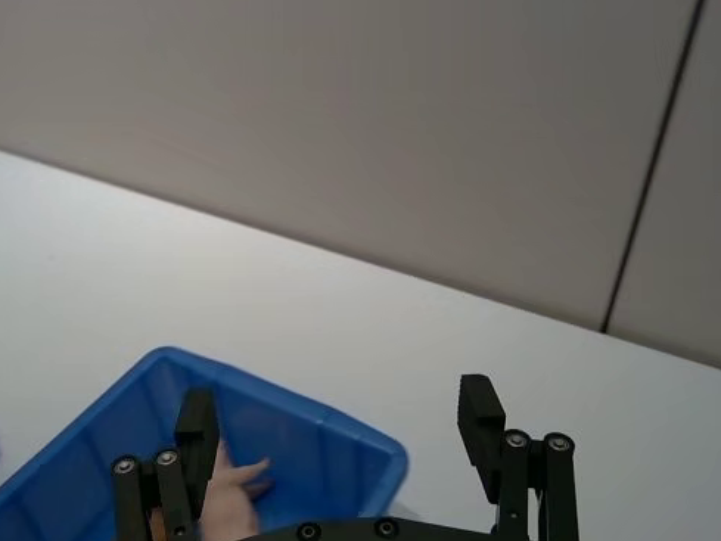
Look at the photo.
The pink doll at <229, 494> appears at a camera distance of 32.9 centimetres.
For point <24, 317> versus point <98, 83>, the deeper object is point <98, 83>.
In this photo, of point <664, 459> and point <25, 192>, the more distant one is point <25, 192>.
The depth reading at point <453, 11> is 40.1 centimetres.
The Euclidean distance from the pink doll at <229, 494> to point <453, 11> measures 34.5 centimetres.
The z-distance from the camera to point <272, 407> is 33.1 centimetres.
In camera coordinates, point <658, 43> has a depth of 35.3 centimetres.
